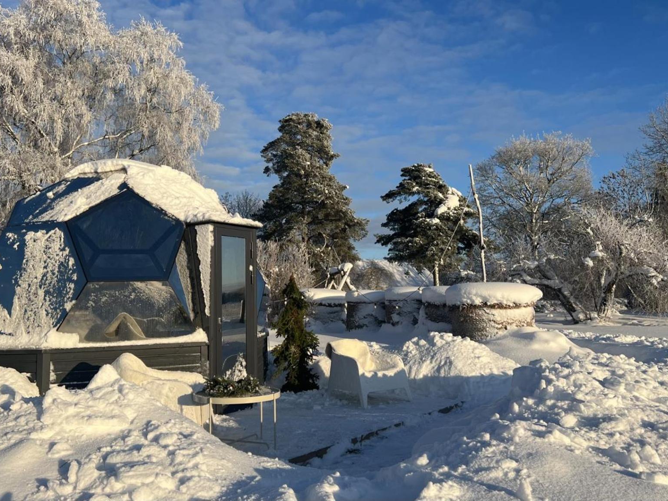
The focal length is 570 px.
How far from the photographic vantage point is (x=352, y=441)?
548 cm

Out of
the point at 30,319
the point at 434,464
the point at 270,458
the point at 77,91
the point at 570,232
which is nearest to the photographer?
the point at 434,464

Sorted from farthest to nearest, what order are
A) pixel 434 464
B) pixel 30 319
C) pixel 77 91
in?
pixel 77 91, pixel 30 319, pixel 434 464

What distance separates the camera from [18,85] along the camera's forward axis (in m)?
15.6

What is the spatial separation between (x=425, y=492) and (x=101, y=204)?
215 inches

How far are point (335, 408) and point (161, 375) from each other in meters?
2.26

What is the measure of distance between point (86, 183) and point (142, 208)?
42.8 inches

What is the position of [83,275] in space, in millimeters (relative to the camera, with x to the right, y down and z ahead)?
(-2918, 290, 6523)

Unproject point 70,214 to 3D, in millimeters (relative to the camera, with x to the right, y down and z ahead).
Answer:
(-3213, -441, 6820)

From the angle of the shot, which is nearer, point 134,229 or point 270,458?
point 270,458

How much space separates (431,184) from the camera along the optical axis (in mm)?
23717

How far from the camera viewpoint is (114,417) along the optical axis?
158 inches

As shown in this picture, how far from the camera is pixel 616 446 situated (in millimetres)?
3553

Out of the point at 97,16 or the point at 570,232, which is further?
the point at 570,232

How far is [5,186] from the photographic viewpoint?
1581 centimetres

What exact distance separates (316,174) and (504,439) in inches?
888

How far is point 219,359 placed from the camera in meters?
6.74

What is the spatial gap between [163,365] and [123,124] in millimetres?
13842

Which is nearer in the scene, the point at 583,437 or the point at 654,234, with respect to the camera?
the point at 583,437

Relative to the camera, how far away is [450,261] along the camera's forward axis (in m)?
23.2

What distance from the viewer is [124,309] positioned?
254 inches

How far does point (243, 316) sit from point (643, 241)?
13.4 metres

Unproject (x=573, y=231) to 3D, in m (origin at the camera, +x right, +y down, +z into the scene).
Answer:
(9.68, -0.78, 23.37)
